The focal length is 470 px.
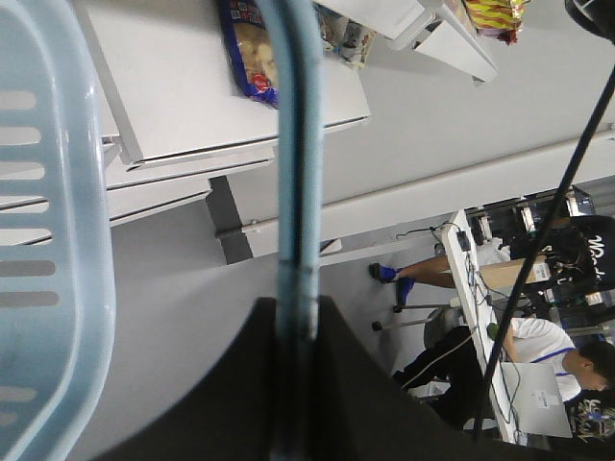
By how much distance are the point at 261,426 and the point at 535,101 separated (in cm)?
136.4

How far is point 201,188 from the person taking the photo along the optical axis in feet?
5.367

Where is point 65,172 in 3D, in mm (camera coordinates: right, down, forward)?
(-116, -19, 240)

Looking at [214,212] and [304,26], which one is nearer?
[304,26]

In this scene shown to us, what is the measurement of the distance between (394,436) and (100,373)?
8.10 inches

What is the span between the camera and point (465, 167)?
1363mm

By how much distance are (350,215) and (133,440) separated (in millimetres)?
1503

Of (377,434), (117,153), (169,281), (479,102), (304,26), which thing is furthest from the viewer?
(169,281)

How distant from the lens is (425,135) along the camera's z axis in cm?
136.9

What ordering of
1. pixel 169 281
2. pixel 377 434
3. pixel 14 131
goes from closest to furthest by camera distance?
1. pixel 377 434
2. pixel 14 131
3. pixel 169 281

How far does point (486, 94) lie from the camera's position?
4.150ft

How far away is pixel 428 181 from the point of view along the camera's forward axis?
1.414 meters

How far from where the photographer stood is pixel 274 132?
786mm

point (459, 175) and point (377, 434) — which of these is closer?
point (377, 434)

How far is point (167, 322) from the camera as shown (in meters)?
1.619

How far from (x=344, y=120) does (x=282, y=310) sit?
43.18 inches

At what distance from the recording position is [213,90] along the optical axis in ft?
2.110

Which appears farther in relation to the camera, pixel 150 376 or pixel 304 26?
pixel 150 376

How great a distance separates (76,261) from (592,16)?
0.988 feet

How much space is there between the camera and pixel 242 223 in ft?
6.265

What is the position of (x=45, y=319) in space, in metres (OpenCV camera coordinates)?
(-0.133, 0.059, 0.254)

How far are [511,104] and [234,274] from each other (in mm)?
1246

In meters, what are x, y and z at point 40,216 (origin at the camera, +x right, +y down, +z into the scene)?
(-0.129, 0.004, 0.242)
